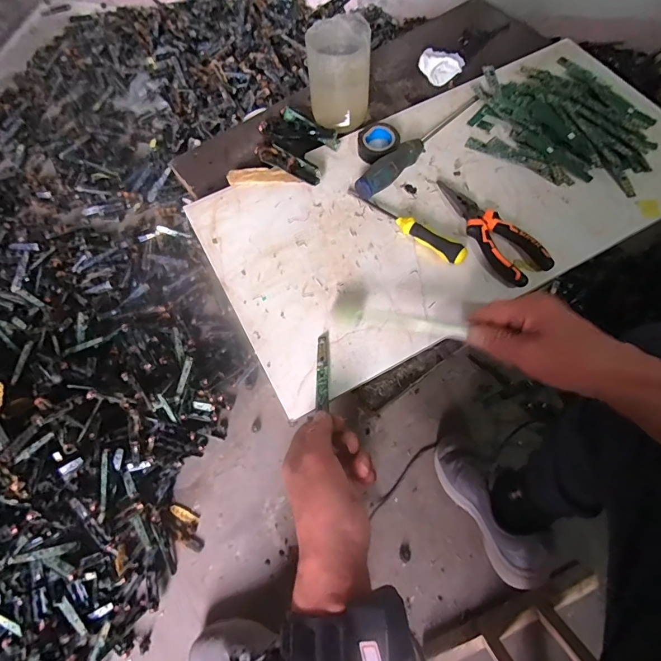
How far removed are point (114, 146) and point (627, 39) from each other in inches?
51.83

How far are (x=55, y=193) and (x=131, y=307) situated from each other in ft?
1.414

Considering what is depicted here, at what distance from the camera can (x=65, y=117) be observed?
3.699 feet

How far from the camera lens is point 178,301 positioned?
0.910 meters

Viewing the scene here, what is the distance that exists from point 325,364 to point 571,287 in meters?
0.721

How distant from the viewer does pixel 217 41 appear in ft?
3.884

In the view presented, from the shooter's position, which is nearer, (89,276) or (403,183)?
(403,183)

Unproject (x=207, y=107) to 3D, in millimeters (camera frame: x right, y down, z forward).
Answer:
(-335, -608, 1113)

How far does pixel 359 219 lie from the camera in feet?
1.558

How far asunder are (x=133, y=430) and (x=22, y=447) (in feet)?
0.536

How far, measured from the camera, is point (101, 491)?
0.709 meters

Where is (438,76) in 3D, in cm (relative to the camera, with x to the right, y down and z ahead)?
(14.7, -34.7, 55.8)

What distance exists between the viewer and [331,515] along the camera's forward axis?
29.8 cm

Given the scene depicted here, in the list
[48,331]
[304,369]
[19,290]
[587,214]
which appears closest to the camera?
[304,369]

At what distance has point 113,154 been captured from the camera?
106.5 cm

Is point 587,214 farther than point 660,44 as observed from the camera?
No

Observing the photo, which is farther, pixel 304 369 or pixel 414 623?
pixel 414 623

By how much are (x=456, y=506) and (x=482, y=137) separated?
1.983ft

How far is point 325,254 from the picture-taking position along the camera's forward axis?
0.454 metres

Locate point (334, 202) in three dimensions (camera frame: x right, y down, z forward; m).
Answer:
(0.005, -0.152, 0.485)

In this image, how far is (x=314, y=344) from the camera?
0.412 m

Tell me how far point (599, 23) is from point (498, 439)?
1072 mm

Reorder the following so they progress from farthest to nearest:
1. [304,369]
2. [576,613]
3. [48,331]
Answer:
[48,331]
[576,613]
[304,369]
